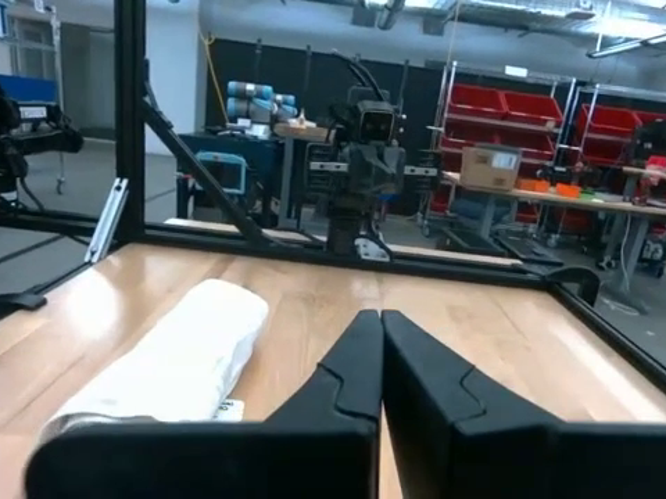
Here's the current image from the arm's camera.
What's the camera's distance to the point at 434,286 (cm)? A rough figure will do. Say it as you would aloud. seventy-four centimetres
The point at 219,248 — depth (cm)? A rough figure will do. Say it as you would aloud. seventy-eight centimetres
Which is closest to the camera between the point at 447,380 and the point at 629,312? the point at 447,380
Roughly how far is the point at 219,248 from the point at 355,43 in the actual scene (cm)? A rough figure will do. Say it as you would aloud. four hundred thirty-four centimetres
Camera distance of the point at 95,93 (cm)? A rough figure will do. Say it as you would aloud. four hundred forty-seven centimetres
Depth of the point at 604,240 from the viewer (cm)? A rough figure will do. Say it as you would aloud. three hundred ninety-one centimetres
